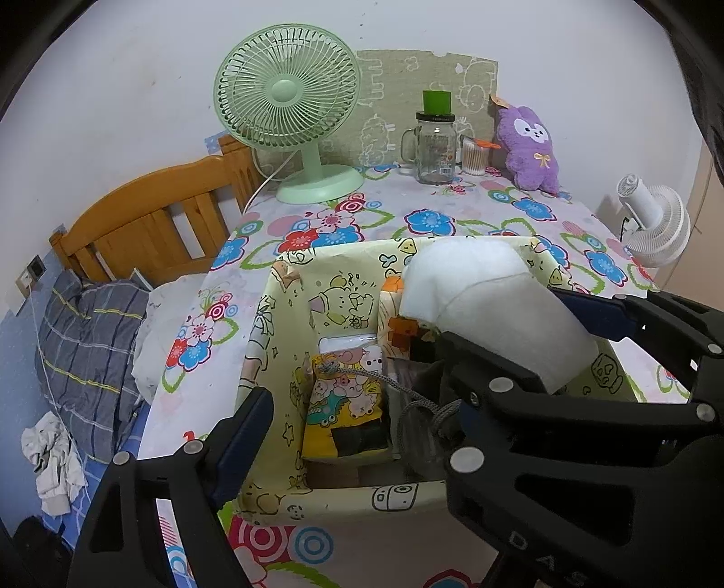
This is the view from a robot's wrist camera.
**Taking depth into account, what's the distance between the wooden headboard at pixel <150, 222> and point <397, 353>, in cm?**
Roughly 78.1 cm

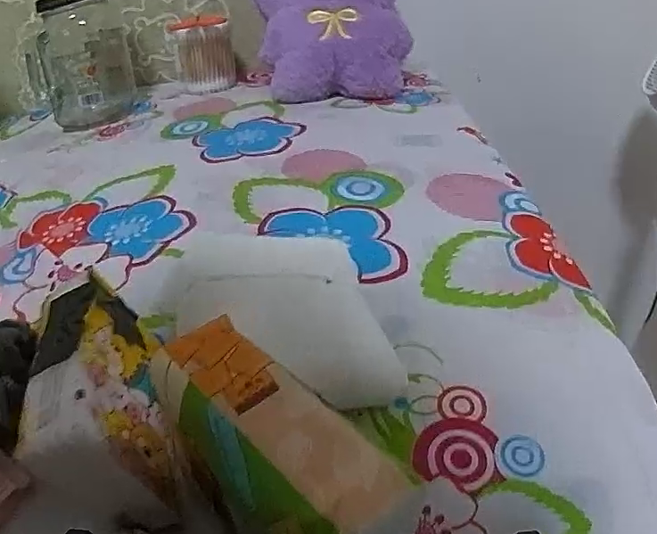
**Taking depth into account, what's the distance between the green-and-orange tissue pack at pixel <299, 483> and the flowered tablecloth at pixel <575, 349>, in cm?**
Roughly 14.7 cm

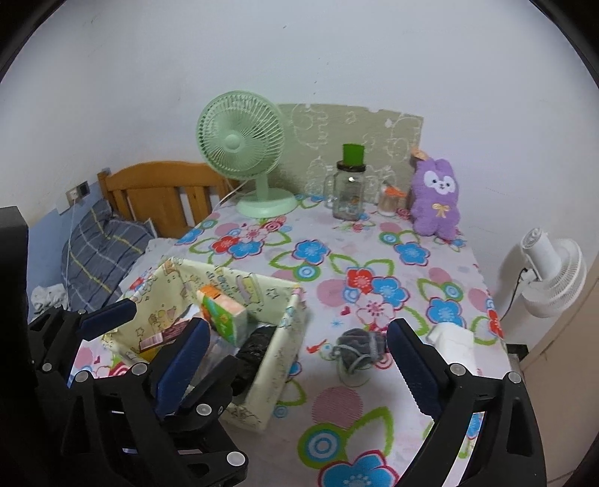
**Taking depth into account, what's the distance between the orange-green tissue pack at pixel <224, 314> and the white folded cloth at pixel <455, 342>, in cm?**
Roughly 30.1 cm

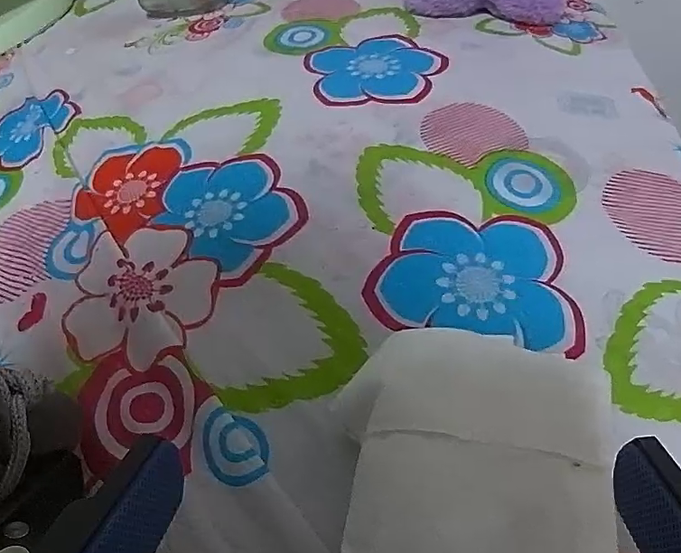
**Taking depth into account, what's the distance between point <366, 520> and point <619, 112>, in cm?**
Roughly 26.2 cm

